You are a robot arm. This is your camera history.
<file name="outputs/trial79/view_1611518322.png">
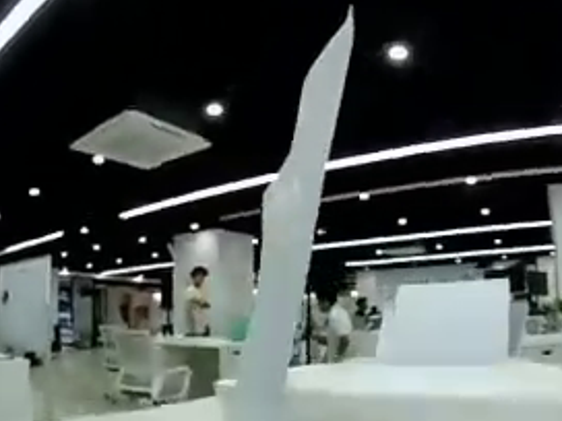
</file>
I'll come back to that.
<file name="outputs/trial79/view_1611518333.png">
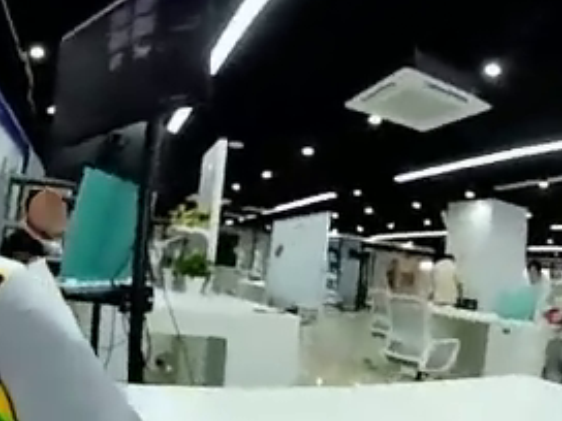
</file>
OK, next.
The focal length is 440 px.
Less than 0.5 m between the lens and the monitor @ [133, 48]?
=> No.
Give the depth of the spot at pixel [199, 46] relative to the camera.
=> 0.80 m.
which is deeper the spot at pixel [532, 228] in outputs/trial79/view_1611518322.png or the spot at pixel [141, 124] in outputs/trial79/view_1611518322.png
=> The spot at pixel [532, 228] in outputs/trial79/view_1611518322.png.
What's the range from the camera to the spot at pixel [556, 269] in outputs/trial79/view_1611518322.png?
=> 4.62 m.
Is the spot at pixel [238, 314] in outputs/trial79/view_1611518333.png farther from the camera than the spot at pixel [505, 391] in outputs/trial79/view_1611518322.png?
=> Yes.
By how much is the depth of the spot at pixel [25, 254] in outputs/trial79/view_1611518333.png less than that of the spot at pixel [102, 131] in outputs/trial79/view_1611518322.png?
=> 1.50 m.
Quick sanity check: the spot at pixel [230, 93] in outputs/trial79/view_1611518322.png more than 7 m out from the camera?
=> No.
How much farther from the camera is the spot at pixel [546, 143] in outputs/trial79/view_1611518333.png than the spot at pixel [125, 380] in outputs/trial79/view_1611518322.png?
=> 0.52 m.
